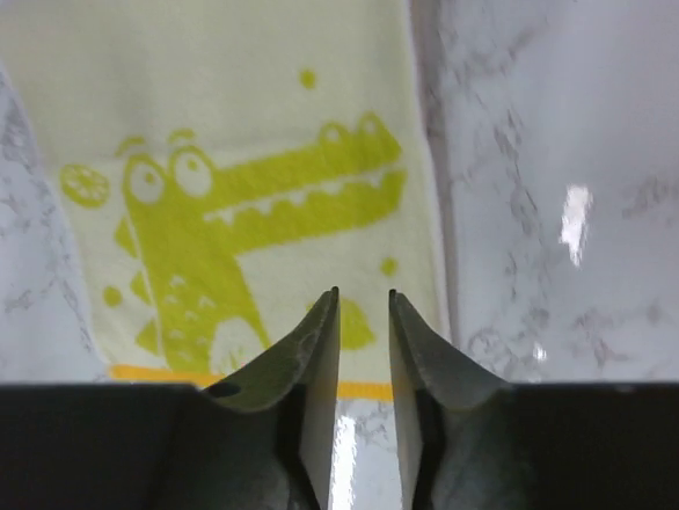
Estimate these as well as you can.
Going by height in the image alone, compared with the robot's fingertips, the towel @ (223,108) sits higher.
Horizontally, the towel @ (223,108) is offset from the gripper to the left.
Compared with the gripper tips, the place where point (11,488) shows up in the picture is lower.
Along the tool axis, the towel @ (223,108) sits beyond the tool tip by 13 cm.
